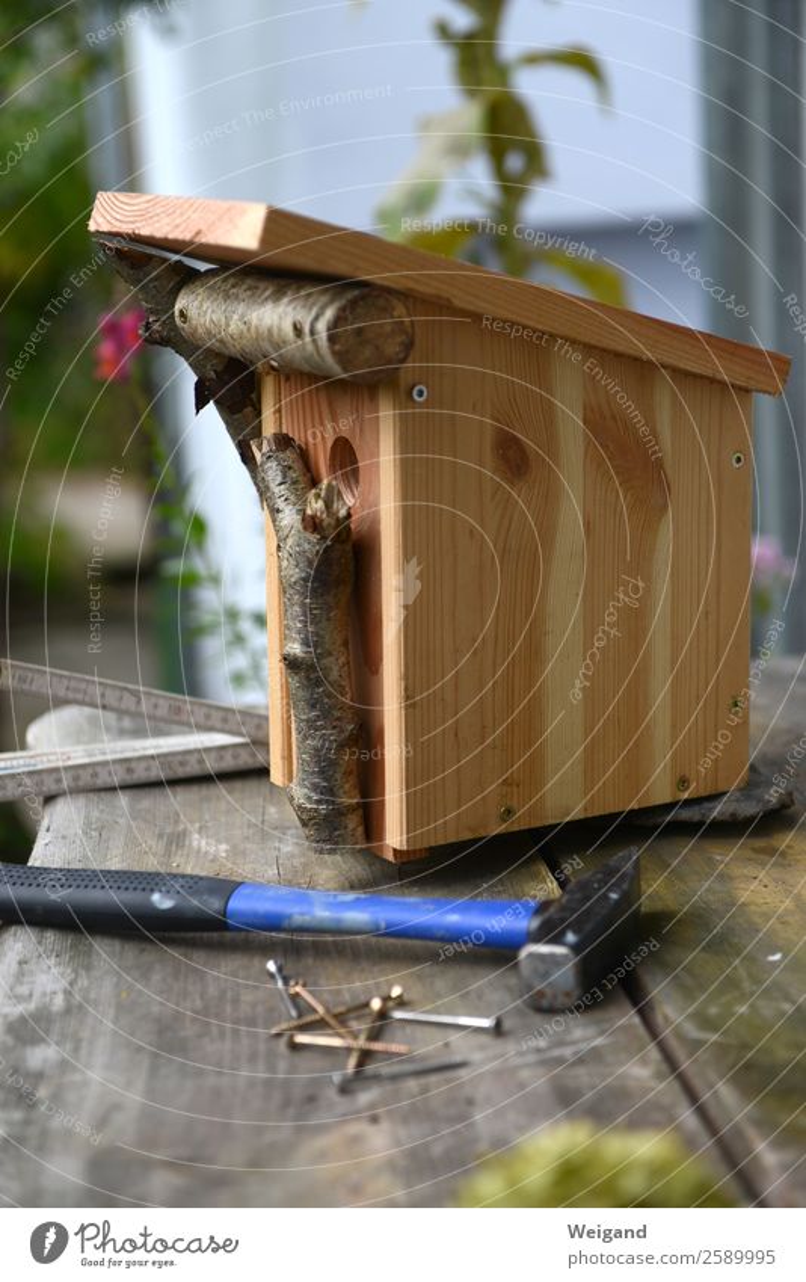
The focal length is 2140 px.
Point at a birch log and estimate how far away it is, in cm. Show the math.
Pixel: (296, 556)
Opposite edges: (187, 266), (364, 841)
Apparent span = √((364 − 187)² + (841 − 266)²) = 602 px
True span ≈ 27.7 cm
Distance from the camera = focal length × true span ÷ apparent span = 2140 × 27.7 ÷ 602 = 98.5 cm
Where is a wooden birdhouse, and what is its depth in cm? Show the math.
Pixel: (483, 520)
Opposite edges: (248, 206), (689, 792)
Apparent span = √((689 − 248)² + (792 − 206)²) = 733 px
True span ≈ 33.9 cm
Distance from the camera = focal length × true span ÷ apparent span = 2140 × 33.9 ÷ 733 = 99.0 cm
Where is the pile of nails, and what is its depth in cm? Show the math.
Pixel: (363, 1033)
Opposite edges: (275, 1024), (498, 1030)
Apparent span = √((498 − 275)² + (1030 − 1024)²) = 223 px
True span ≈ 8.8 cm
Distance from the camera = focal length × true span ÷ apparent span = 2140 × 8.8 ÷ 223 = 84.4 cm
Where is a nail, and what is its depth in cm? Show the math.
Pixel: (393, 1072)
Opposite edges: (332, 1081), (468, 1062)
Apparent span = √((468 − 332)² + (1081 − 1062)²) = 137 px
True span ≈ 5.2 cm
Distance from the camera = focal length × true span ÷ apparent span = 2140 × 5.2 ÷ 137 = 81.2 cm
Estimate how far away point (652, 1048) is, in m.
0.821
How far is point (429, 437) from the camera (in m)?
0.949
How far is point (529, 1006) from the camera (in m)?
0.853
